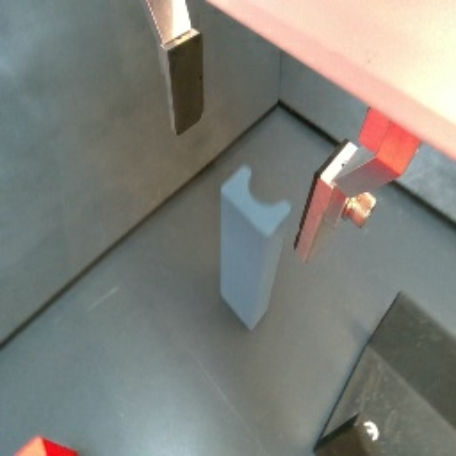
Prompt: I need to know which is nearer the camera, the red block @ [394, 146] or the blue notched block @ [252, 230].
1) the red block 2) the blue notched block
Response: 1

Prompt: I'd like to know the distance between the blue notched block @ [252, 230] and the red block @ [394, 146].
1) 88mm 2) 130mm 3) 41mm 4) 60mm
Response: 1

